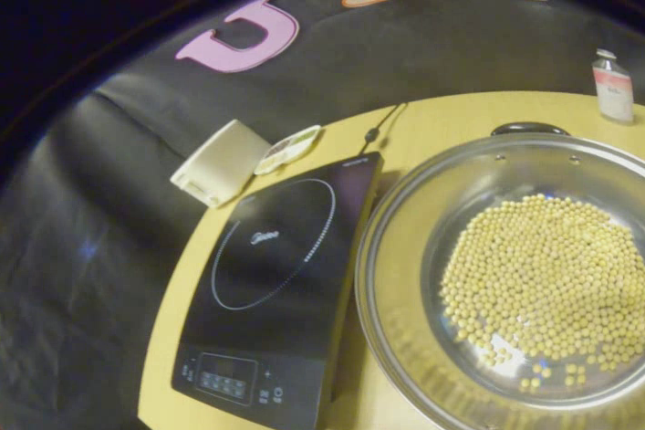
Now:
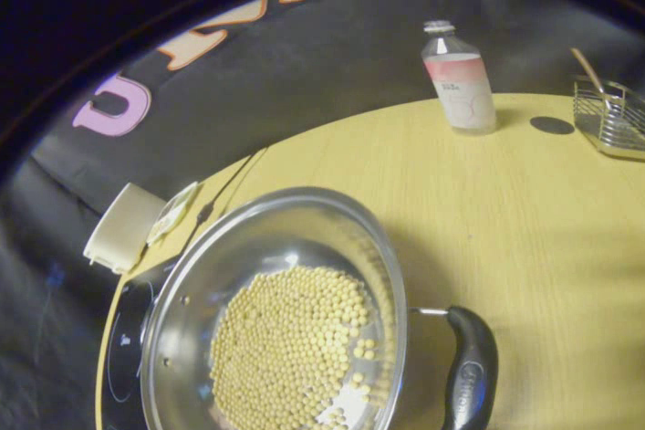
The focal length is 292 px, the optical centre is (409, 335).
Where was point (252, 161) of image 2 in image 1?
[398, 110]
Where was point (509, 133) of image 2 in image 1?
[638, 128]
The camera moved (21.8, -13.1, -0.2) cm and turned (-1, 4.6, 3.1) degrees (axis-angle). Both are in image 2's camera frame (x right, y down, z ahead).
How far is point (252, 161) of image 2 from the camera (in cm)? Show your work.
In image 1: (398, 110)
Lens distortion: too large to triangulate
Depth ≈ 41.5 cm
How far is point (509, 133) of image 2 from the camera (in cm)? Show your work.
In image 1: (638, 128)
Lens distortion: too large to triangulate
Depth ≈ 26.0 cm
